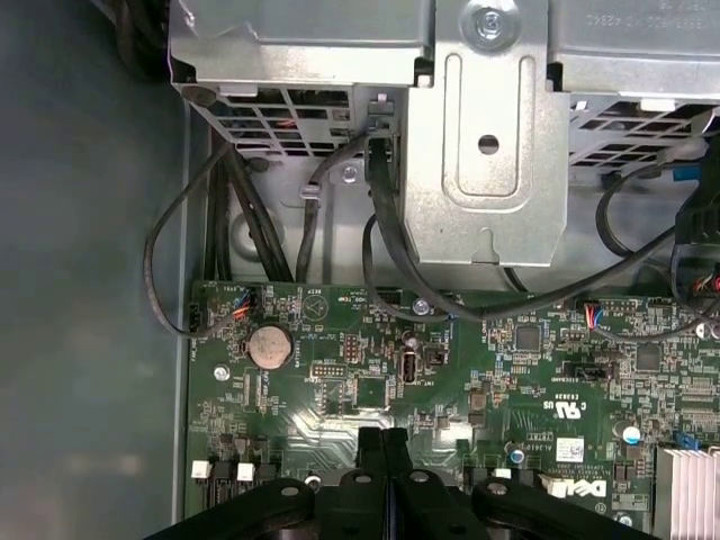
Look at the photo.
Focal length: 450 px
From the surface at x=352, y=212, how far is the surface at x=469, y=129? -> 10.3 centimetres.
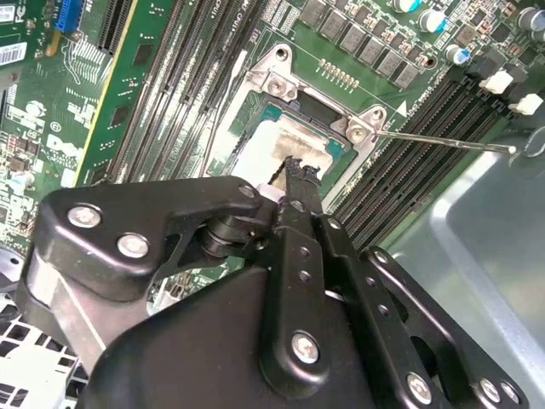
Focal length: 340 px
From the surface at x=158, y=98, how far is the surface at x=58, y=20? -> 4.8 centimetres.
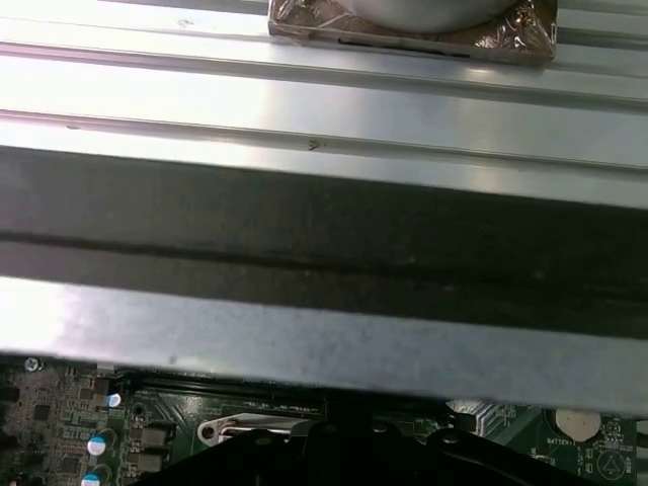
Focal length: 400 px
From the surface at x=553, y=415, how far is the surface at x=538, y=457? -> 2.0 centimetres.
